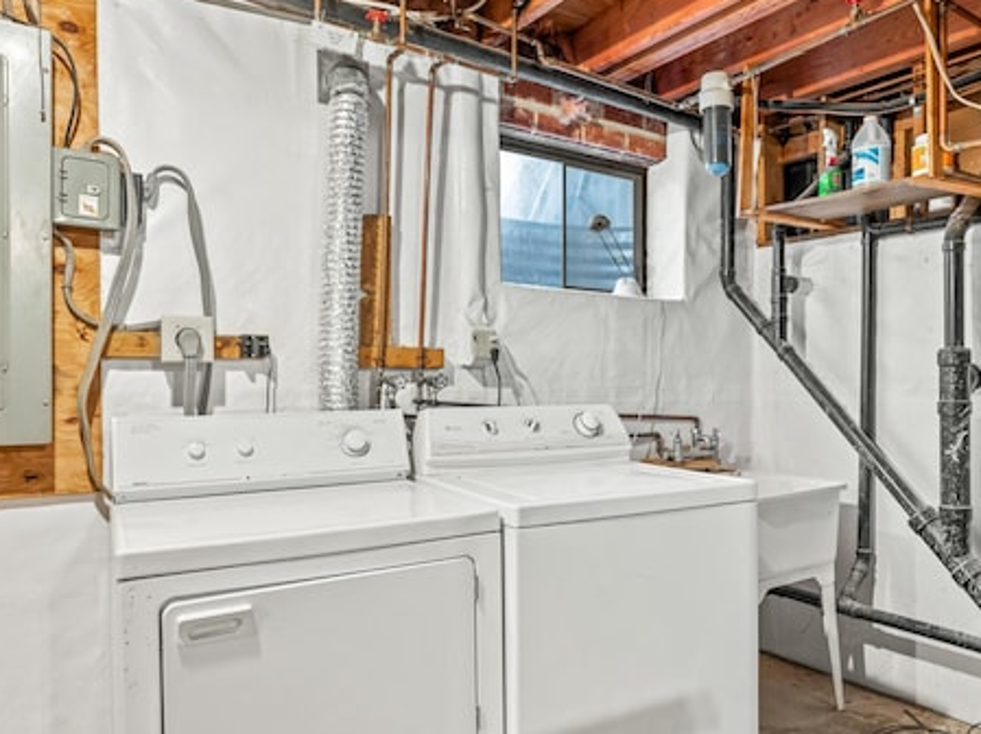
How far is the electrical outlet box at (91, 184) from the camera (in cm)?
188.3
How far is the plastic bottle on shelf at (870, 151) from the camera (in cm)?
248.6
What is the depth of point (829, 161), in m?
2.71
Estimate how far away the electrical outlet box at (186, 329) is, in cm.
199.2
